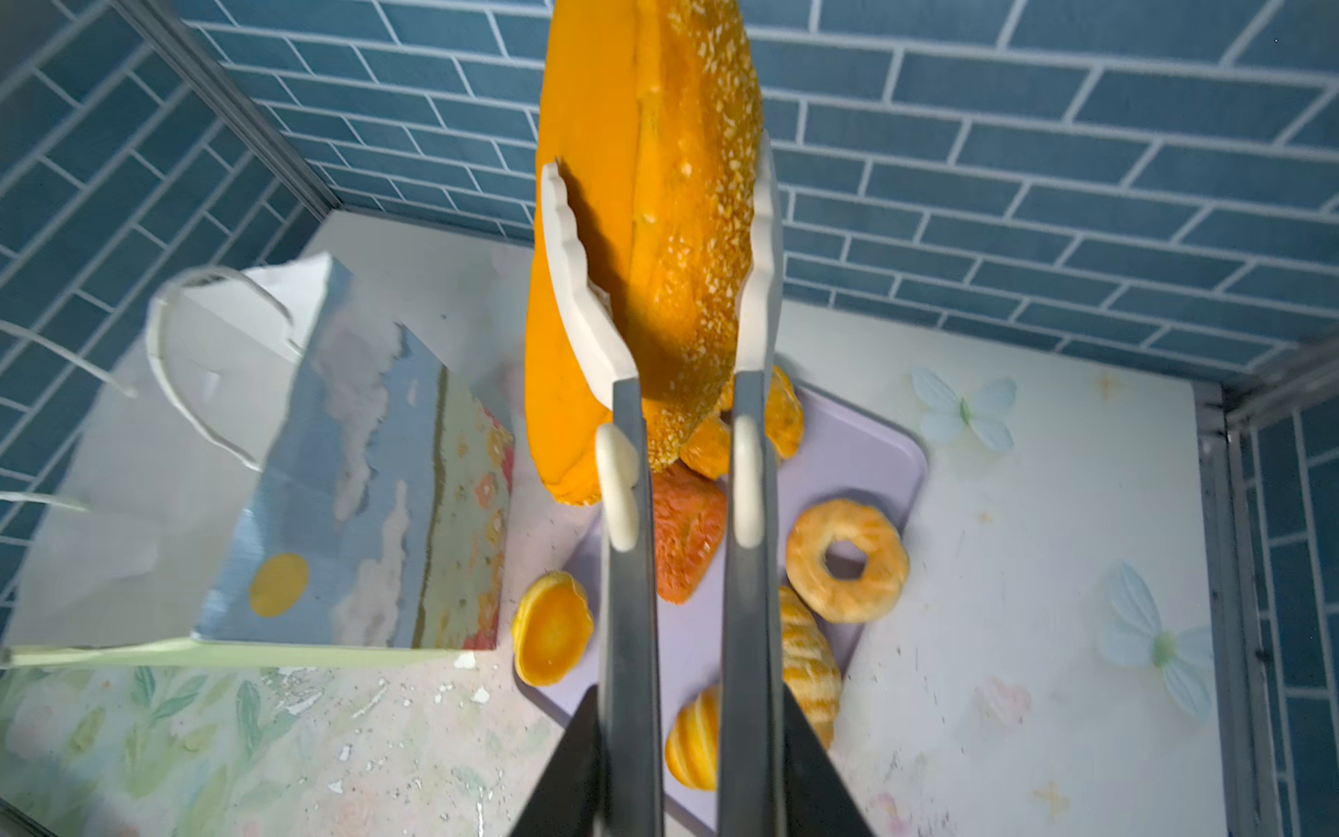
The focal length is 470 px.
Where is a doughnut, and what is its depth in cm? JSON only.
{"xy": [858, 600], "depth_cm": 40.1}
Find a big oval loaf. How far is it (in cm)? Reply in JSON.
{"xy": [653, 100], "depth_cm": 10.6}
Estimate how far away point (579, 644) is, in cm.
42.4
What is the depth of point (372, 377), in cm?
31.3
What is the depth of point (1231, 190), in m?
0.345
